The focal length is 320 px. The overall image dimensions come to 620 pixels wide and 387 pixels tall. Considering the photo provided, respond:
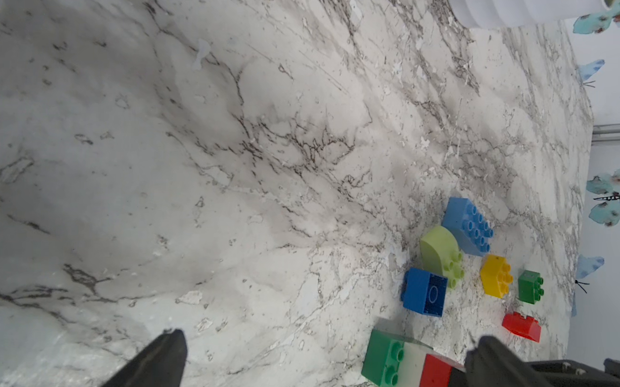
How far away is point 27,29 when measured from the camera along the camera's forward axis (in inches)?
4.75

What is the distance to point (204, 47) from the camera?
0.526 ft

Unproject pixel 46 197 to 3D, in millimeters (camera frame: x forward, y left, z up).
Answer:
(129, 103, -1)

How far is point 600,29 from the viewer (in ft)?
1.827

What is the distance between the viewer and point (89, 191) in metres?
0.137

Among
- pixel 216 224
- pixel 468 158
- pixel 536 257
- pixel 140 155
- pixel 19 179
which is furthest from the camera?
pixel 536 257

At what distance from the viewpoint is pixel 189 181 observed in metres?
0.162

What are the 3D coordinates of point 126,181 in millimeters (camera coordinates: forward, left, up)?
(145, 81, 6)

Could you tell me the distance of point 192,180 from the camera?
0.162 metres

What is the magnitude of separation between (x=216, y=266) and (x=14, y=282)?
7.8cm

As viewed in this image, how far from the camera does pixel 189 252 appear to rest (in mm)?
165

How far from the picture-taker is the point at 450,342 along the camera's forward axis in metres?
0.333

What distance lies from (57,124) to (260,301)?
12.8 cm

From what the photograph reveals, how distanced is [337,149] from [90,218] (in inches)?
5.68

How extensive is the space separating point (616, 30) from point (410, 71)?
0.591m

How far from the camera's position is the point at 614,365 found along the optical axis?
0.621ft

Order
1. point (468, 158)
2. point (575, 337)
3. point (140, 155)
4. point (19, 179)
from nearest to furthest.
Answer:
point (19, 179)
point (140, 155)
point (468, 158)
point (575, 337)

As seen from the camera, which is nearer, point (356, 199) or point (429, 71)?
point (356, 199)

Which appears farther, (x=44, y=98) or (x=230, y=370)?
(x=230, y=370)

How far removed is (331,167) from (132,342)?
14.1 cm

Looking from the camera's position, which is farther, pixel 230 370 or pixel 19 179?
pixel 230 370

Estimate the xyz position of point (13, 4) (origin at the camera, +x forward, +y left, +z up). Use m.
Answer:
(0.118, 0.109, 0.066)

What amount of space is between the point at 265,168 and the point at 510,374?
0.475 ft
